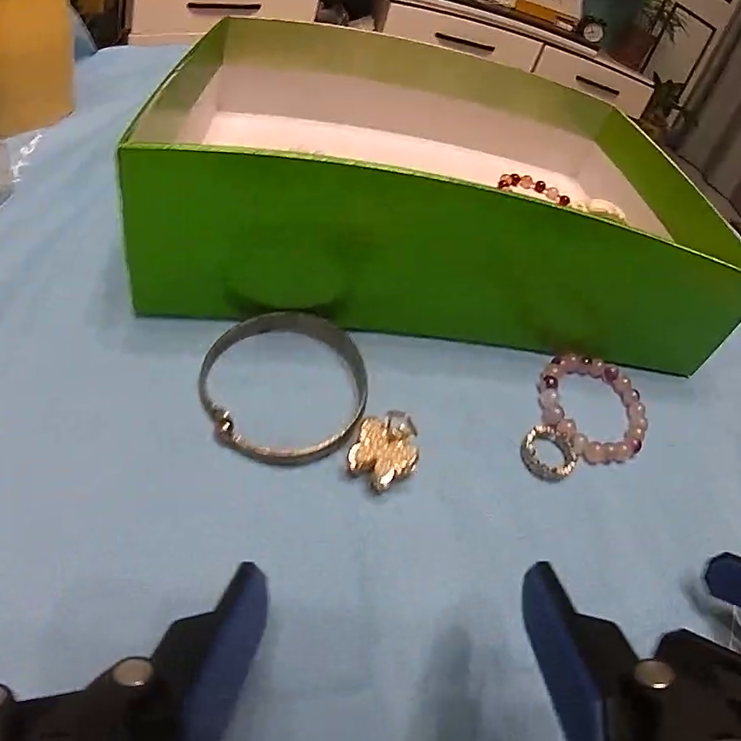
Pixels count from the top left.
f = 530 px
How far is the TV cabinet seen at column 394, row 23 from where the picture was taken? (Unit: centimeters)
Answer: 135.4 centimeters
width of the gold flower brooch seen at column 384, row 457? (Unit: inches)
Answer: 0.8 inches
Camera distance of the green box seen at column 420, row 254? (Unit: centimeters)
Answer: 17.4 centimeters
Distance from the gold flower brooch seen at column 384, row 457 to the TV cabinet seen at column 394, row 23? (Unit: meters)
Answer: 1.827 meters
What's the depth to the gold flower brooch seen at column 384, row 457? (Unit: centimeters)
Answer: 16.2 centimeters
